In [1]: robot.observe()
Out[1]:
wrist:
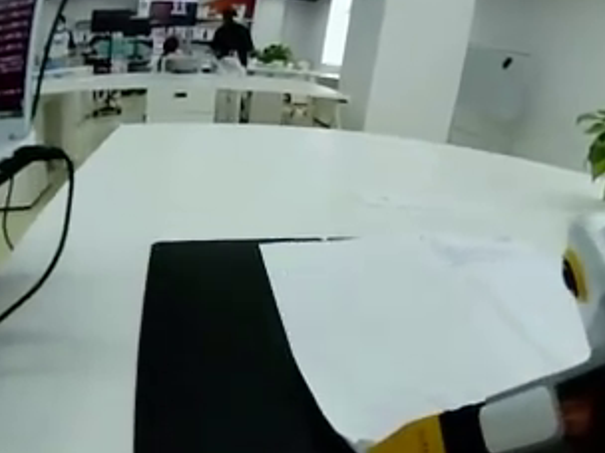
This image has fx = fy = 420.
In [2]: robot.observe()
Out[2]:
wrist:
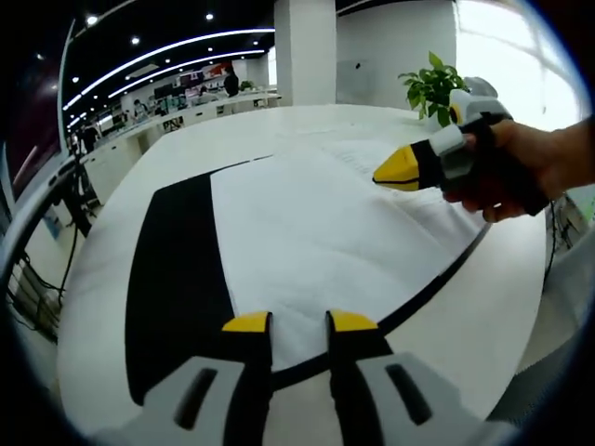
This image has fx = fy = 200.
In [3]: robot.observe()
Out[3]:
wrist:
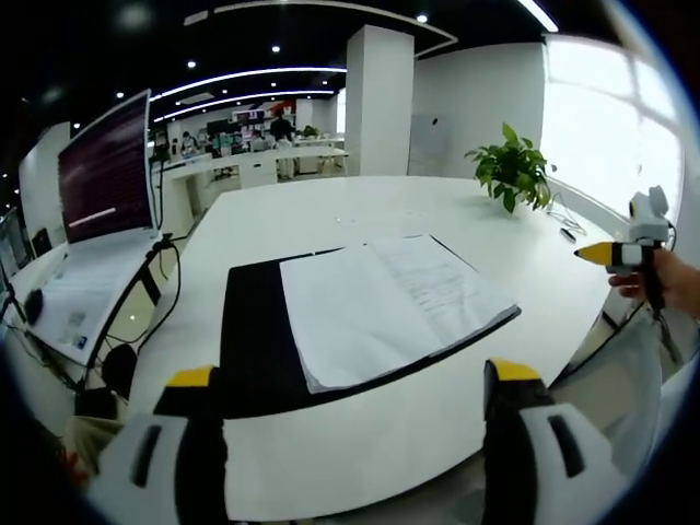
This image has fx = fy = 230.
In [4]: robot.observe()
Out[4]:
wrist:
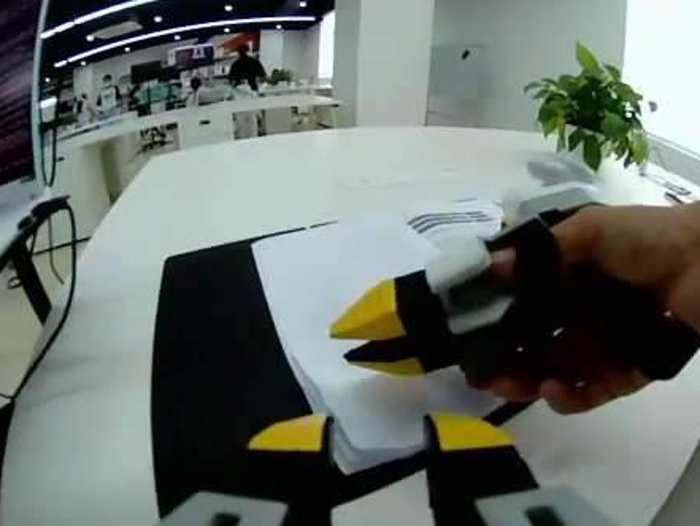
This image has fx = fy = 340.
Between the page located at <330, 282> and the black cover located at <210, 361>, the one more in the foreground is the black cover.
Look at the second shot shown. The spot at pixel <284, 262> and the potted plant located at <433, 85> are 92.2 centimeters apart.
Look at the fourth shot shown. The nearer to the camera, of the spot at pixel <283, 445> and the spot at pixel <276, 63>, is the spot at pixel <283, 445>.
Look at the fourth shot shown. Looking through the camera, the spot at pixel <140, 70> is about 397.1 centimeters away.
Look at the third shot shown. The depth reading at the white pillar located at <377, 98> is 236.6 centimeters.
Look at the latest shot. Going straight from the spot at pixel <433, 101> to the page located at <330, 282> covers 387.2 centimeters.
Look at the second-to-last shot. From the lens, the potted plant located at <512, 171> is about 70.4 centimeters away.
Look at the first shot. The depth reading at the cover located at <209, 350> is 28.0 centimeters.
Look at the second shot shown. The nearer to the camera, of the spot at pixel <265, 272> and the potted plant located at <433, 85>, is the spot at pixel <265, 272>.
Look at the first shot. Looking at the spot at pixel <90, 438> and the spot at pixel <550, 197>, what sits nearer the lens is the spot at pixel <90, 438>.
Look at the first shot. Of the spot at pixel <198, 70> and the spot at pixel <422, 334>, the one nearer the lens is the spot at pixel <422, 334>.
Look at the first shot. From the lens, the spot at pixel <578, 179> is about 125.9 centimeters away.
